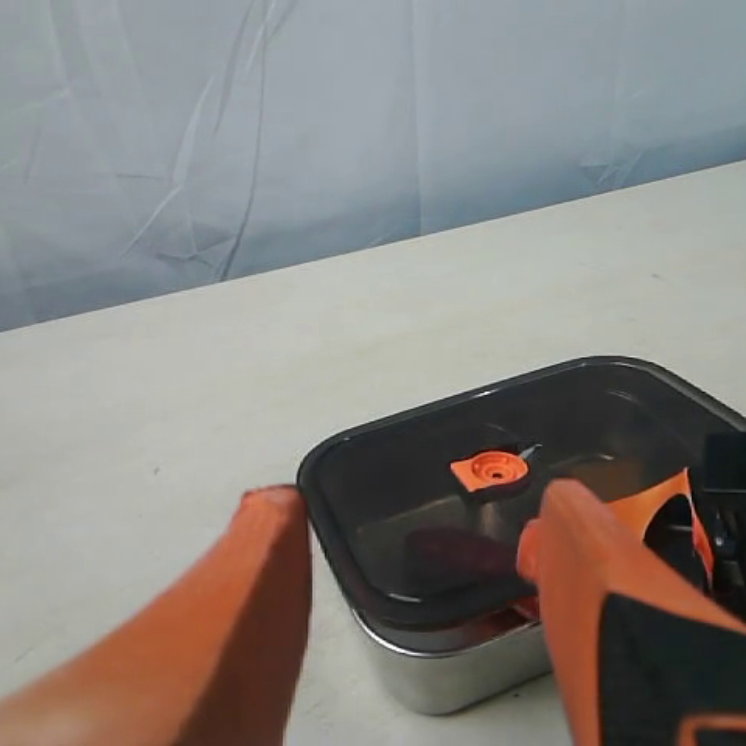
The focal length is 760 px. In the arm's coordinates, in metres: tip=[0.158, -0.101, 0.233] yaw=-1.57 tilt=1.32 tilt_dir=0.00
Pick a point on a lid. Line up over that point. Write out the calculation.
Lid: pixel (389, 490)
Where the gripper would land: below the image
Gap right in the image ≈ -0.012 m
Gap up in the image ≈ 0.220 m
Image right, in the arm's axes = (cos(yaw), sin(yaw)) = (cos(-1.57), sin(-1.57)) = (0.001, -1.000)
Image up, in the arm's axes = (-sin(yaw), cos(yaw)) = (1.000, 0.001)
Move = gap right · image right + gap up · image up = -0.012 · (0.001, -1.000) + 0.220 · (1.000, 0.001) = (0.220, 0.012) m
Goal = tip + move = (0.158, -0.101) + (0.220, 0.012) = (0.378, -0.089) m
Distance to move = √(0.220² + 0.012²) = 0.220 m
Lined up to begin with (within 0.02 m)? 0.220 ≥ 0.02, so no
